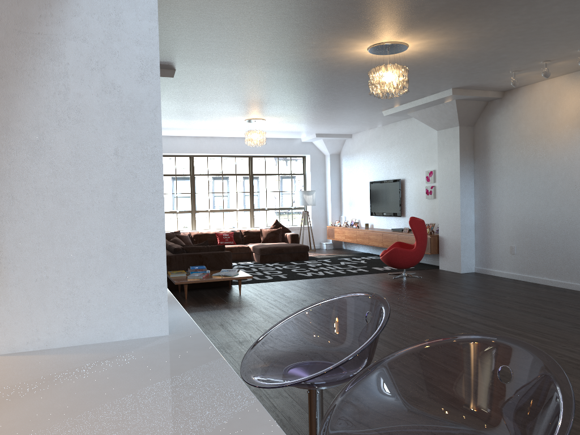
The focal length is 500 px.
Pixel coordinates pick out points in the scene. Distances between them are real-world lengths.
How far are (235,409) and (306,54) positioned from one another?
5069 mm

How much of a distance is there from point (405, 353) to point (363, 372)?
0.39ft

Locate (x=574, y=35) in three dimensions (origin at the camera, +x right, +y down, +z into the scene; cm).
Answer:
(298, -190, 525)

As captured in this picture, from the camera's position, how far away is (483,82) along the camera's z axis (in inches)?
290

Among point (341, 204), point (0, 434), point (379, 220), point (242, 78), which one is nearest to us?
point (0, 434)

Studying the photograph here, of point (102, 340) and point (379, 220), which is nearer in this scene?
point (102, 340)

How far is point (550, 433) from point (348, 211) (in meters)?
12.4

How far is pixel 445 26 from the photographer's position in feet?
16.0

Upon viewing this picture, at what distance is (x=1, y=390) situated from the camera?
133 centimetres

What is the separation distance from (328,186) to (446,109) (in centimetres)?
548

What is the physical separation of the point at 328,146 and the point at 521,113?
6.07m

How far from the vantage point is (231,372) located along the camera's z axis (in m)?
1.42

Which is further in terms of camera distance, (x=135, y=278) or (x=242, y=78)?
(x=242, y=78)

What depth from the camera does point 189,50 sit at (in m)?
5.42

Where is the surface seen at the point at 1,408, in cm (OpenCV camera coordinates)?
(-70, 46, 121)

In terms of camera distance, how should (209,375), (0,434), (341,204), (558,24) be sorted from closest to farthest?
1. (0,434)
2. (209,375)
3. (558,24)
4. (341,204)

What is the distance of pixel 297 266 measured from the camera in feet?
33.2

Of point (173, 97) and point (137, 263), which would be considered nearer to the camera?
point (137, 263)

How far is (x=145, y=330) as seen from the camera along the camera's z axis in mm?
1817

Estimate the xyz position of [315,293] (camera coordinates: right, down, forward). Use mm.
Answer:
(368, 1089, 7179)

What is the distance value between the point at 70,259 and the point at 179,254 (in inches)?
242

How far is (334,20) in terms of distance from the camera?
462cm

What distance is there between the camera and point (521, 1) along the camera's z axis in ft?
14.1
